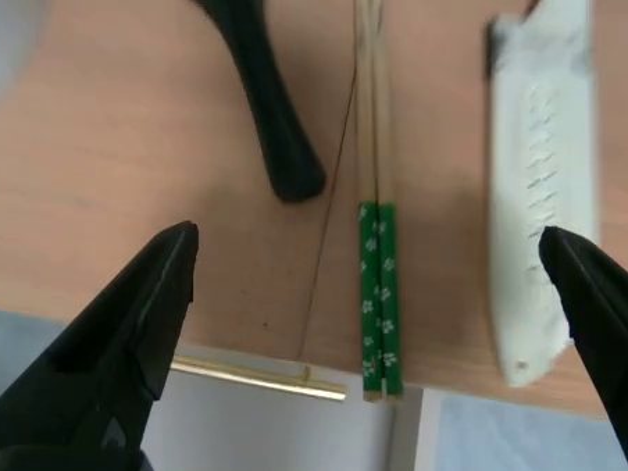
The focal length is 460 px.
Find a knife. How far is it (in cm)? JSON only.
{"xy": [542, 195], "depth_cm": 20.1}
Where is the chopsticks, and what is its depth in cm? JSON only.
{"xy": [377, 299], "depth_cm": 18.8}
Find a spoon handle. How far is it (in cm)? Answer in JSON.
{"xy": [268, 104], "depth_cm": 19.7}
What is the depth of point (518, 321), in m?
0.19
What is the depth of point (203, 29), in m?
0.22
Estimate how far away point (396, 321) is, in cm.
18.5
